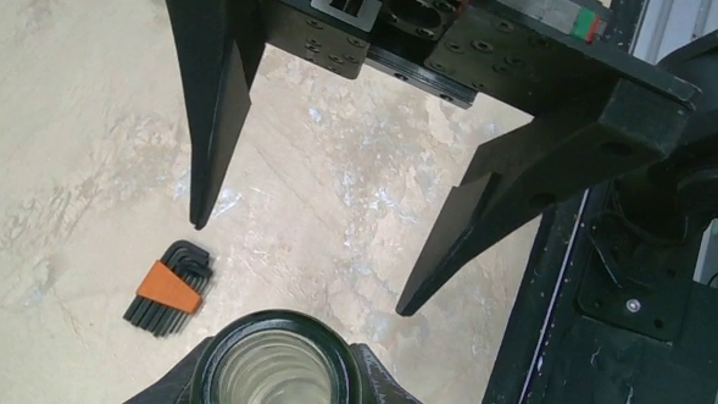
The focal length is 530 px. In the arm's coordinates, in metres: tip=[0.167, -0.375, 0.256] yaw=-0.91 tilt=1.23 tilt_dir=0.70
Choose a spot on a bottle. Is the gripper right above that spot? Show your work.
Bottle: pixel (278, 377)
Going straight down, the gripper lands at: (290, 350)
Error right in the image ~ -0.002 m
Error up in the image ~ -0.010 m
Image right, in the arm's axes = (cos(yaw), sin(yaw)) = (cos(-0.91), sin(-0.91)) = (0.614, -0.790)
Image up, in the arm's axes = (-sin(yaw), cos(yaw)) = (0.790, 0.614)
Move = error right * image right + error up * image up = -0.002 * (0.614, -0.790) + (-0.010) * (0.790, 0.614) = (-0.009, -0.005) m
New position = tip + move = (0.167, -0.375) + (-0.009, -0.005) = (0.158, -0.380) m
Distance to move = sqrt((-0.009)**2 + (-0.005)**2) = 0.010 m
Lined up (within 0.02 m)? 0.010 < 0.02, so yes
